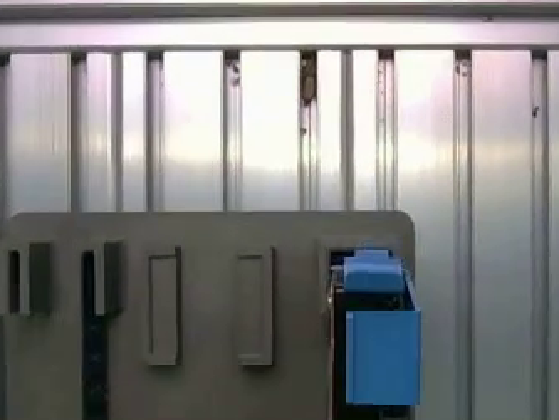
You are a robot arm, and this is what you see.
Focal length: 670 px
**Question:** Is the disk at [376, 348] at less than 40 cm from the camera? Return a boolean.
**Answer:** true

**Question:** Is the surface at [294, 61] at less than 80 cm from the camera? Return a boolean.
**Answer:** true

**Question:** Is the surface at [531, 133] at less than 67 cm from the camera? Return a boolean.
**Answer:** true

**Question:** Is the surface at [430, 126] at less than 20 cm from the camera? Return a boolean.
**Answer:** false

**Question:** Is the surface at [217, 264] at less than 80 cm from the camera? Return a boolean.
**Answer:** true

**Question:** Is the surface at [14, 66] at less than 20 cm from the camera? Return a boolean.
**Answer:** false

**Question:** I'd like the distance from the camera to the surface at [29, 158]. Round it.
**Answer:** about 36 cm

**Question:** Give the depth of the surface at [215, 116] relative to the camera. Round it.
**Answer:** about 35 cm

